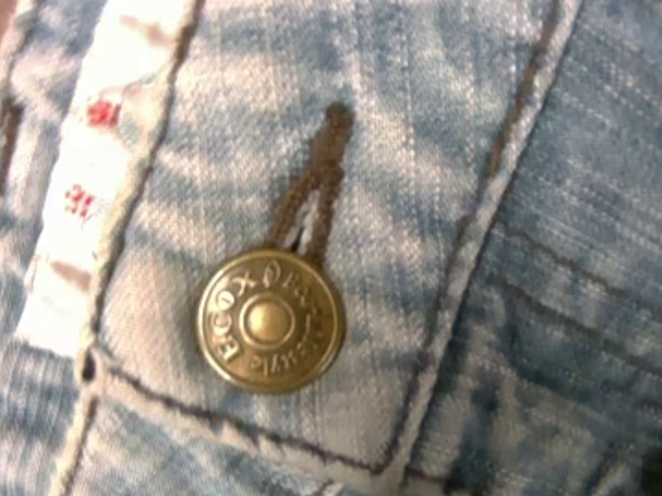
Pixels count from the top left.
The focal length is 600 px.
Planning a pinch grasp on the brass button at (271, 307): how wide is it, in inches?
0.8 inches
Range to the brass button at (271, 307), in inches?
3.4 inches
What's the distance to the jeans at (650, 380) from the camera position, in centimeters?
9.3 centimeters
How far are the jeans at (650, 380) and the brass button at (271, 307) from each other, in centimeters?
5.9 centimeters
